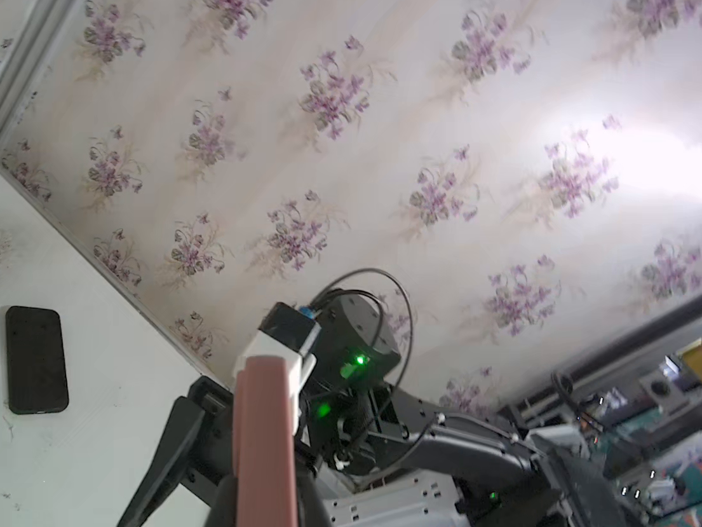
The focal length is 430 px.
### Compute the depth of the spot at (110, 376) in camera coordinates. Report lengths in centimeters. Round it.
61

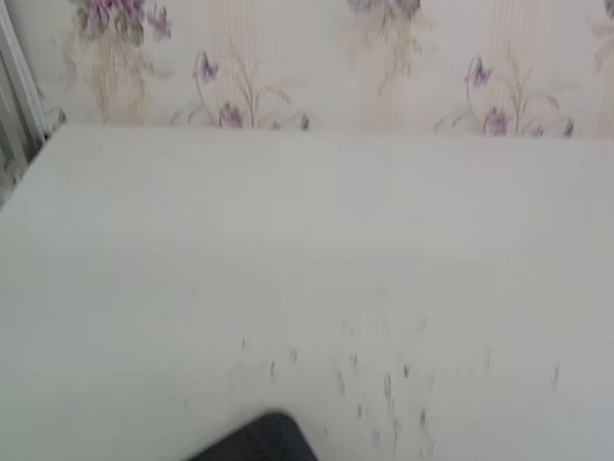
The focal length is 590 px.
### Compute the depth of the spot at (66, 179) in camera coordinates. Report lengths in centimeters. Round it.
48

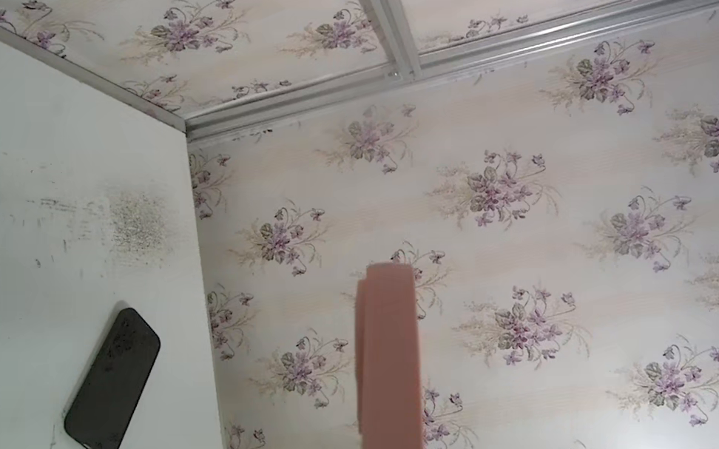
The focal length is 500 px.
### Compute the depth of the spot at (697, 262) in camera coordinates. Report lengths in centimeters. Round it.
73

